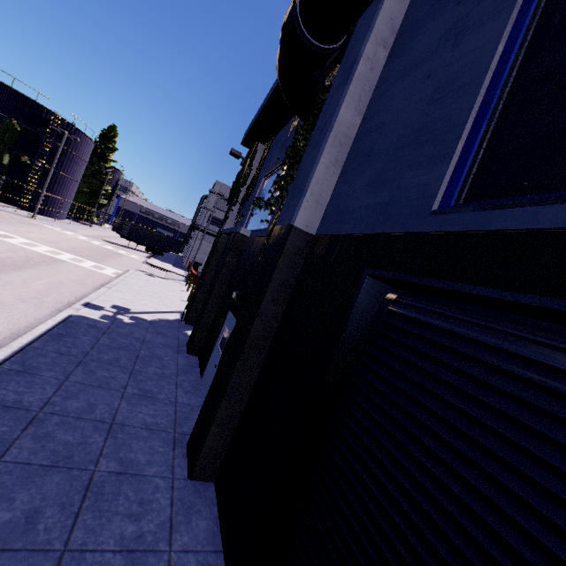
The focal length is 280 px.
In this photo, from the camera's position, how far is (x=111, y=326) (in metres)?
10.4

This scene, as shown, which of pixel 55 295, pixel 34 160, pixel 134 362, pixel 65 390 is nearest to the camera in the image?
pixel 65 390

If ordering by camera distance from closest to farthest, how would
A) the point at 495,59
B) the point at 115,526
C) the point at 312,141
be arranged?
the point at 495,59, the point at 115,526, the point at 312,141

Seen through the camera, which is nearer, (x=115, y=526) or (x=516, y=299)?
(x=516, y=299)

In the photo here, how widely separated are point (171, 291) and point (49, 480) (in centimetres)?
1789

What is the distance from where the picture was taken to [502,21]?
2.91 meters

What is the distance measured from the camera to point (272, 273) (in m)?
5.05

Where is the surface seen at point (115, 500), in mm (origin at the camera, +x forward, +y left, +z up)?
(4188, 2480, -3226)

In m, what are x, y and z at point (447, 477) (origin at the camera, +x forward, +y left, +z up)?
(2.12, -1.23, -1.45)

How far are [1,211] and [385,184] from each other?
37936 mm

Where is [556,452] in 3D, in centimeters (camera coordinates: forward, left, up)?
(166, -161, -99)

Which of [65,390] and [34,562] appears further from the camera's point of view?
[65,390]

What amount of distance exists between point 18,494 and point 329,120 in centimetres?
738

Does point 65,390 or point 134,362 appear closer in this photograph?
point 65,390

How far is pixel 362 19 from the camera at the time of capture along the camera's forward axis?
5.64 metres

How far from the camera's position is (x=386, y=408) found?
2807 mm

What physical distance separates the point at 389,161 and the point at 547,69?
1.66 m

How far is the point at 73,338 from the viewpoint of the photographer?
27.7 feet

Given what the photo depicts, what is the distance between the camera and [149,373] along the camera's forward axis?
816cm

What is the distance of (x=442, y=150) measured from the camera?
9.89 ft

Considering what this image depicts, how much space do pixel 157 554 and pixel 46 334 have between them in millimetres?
6952

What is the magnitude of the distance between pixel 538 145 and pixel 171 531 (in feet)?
20.4

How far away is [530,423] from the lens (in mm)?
1812
